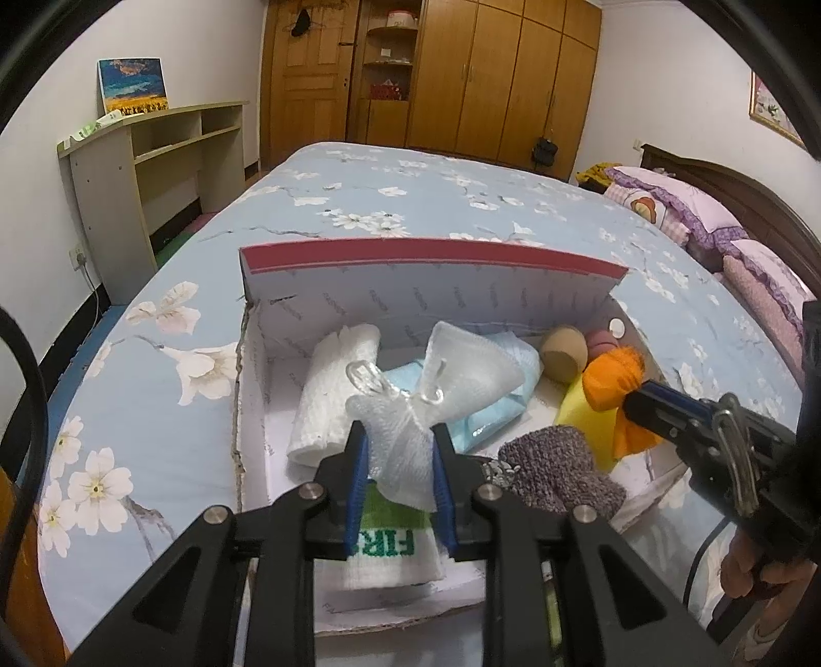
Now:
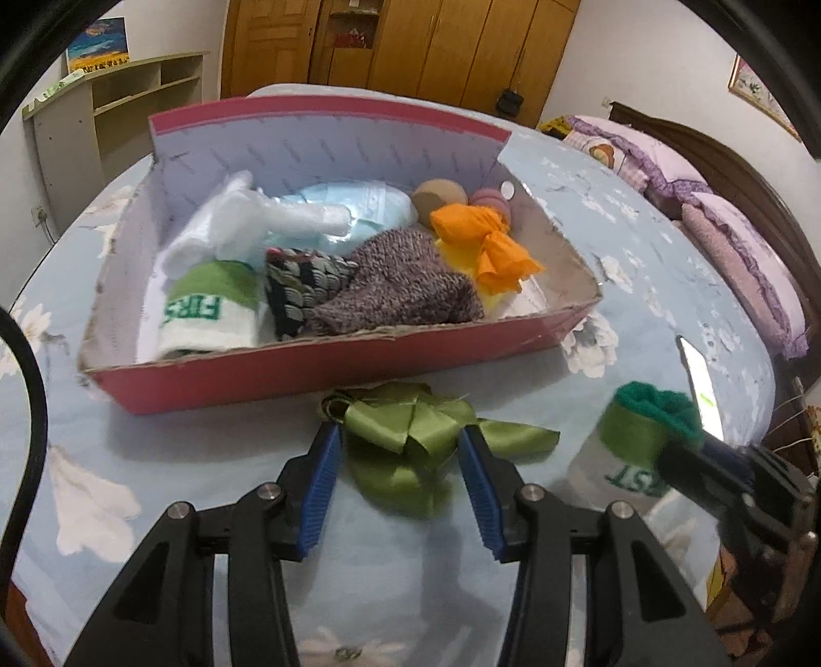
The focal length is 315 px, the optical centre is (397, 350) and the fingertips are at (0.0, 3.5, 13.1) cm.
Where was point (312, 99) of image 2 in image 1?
[449, 244]
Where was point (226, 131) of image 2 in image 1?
[345, 275]
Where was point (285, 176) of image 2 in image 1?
[408, 323]
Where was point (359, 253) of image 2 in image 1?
[520, 451]
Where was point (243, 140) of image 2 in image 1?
[365, 285]
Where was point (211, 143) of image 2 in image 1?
[325, 287]
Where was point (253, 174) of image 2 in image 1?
[379, 328]
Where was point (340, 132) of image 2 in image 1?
[476, 279]
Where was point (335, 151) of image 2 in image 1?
[466, 298]
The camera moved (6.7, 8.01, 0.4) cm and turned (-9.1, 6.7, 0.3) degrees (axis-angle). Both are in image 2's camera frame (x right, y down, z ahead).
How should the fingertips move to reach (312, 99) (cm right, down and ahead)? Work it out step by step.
Same point in image 1: (449, 244)
Lens distortion: too large to triangulate
Depth by eye ~ 15.2 cm
Right of the camera ~ -5.5 cm
Down from the camera ~ -16.4 cm
From the fingertips = (right, down, depth) - fingertips = (-5.5, -16.4, 15.2) - (0.0, 3.5, 13.1) = (-5.5, -19.9, 2.1) cm
Would closing now pinch that exact spot? no
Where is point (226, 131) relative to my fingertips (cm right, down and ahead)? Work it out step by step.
Same point in image 1: (345, 275)
Lens distortion: too large to triangulate
Depth by eye ~ 14.8 cm
Right of the camera ~ -11.4 cm
Down from the camera ~ -14.6 cm
From the fingertips = (right, down, depth) - fingertips = (-11.4, -14.6, 14.8) - (0.0, 3.5, 13.1) = (-11.4, -18.1, 1.7) cm
Would closing now pinch that exact spot? no
